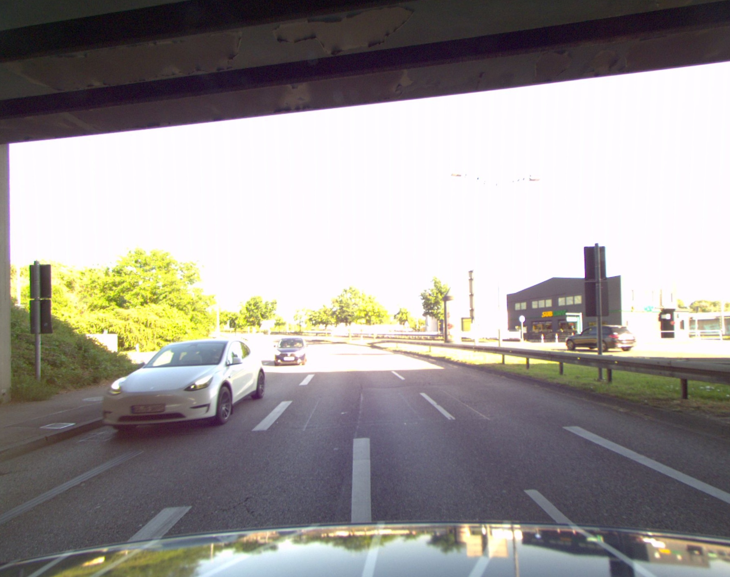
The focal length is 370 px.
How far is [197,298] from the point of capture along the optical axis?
52378 mm

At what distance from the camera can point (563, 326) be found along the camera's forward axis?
5247 centimetres

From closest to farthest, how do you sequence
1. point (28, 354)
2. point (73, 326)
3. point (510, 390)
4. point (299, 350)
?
point (510, 390) < point (28, 354) < point (73, 326) < point (299, 350)

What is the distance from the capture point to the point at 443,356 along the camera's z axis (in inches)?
828

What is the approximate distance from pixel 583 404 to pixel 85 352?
1579 centimetres

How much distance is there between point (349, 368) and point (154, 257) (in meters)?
47.9

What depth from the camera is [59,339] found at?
14352 mm

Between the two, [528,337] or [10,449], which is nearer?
[10,449]

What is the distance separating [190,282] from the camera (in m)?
60.1

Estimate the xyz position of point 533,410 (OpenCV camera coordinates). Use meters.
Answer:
(3.49, 2.50, 7.23)

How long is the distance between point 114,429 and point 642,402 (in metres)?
9.41

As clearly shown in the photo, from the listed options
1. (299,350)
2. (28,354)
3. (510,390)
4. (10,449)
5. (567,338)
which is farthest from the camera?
(567,338)

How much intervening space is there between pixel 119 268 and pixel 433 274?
4439cm

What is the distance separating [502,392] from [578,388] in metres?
1.78

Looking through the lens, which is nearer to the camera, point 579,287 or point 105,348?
point 105,348

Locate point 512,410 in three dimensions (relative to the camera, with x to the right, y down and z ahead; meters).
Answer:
(3.06, 2.50, 7.22)

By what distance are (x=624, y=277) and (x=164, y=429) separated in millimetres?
47146

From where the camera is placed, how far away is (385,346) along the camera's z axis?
1505 inches

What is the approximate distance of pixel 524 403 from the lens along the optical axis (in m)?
7.96

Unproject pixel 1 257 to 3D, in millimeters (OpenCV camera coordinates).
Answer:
(-8022, -625, 8871)

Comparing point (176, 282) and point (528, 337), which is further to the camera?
point (176, 282)

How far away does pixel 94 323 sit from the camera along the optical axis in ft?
138

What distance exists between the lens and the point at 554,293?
1907 inches
